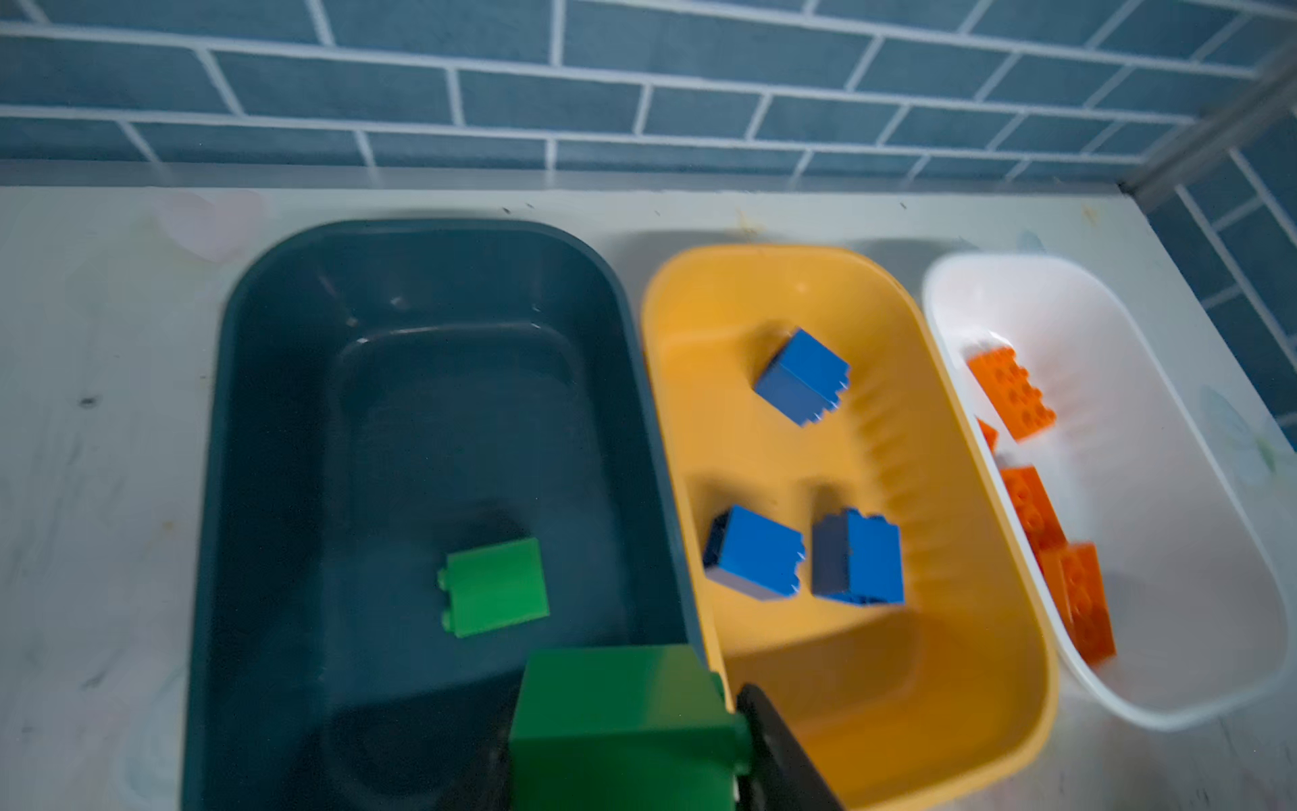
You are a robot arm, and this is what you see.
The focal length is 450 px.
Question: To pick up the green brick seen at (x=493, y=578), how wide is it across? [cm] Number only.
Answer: 3.9

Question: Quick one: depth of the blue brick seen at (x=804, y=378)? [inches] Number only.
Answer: 10.3

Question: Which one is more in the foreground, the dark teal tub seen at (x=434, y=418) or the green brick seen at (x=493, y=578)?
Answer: green brick

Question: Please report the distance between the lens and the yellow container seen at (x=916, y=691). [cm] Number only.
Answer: 24.0

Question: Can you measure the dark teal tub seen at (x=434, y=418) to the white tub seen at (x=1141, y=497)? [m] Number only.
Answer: 0.423

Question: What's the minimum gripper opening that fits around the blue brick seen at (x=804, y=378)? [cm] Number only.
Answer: 4.5

